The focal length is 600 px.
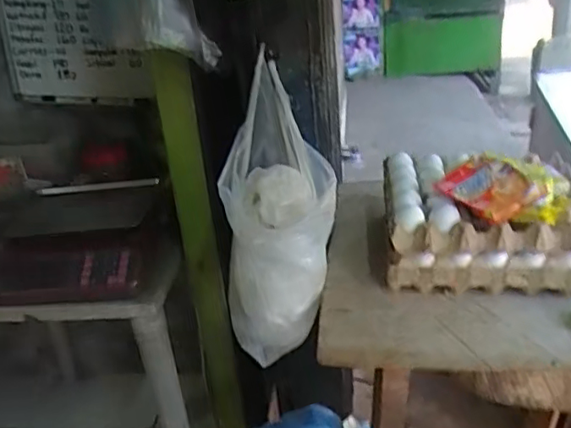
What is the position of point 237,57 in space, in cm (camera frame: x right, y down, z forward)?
(-8.8, -28.4, 108.5)

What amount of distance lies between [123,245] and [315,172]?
1.402 ft

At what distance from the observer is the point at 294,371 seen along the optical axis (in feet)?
4.047

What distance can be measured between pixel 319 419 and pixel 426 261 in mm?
280

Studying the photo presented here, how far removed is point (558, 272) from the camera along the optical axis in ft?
2.698

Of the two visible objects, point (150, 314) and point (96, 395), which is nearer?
point (150, 314)

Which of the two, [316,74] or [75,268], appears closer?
[316,74]

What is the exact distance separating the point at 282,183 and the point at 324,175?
6.2 centimetres

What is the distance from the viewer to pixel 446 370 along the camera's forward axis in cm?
75.7

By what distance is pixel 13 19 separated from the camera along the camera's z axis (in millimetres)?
1518

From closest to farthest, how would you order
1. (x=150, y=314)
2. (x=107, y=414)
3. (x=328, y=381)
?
1. (x=150, y=314)
2. (x=328, y=381)
3. (x=107, y=414)

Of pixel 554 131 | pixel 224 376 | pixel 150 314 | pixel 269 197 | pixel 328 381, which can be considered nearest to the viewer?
pixel 269 197

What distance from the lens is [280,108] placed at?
0.939 metres

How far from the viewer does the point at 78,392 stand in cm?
196.3

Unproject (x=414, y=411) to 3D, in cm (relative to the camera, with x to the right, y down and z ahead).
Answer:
(38.8, 59.7, 181.3)

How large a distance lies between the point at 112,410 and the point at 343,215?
3.614ft

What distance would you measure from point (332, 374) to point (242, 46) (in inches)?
27.00

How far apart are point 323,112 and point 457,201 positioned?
27.7cm

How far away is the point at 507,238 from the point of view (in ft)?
2.714

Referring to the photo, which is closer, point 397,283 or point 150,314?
point 397,283

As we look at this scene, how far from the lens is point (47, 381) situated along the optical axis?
2034 millimetres

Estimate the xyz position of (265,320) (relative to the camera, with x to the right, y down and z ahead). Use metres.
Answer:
(-0.030, 0.156, 0.877)

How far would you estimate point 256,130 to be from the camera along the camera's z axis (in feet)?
3.036
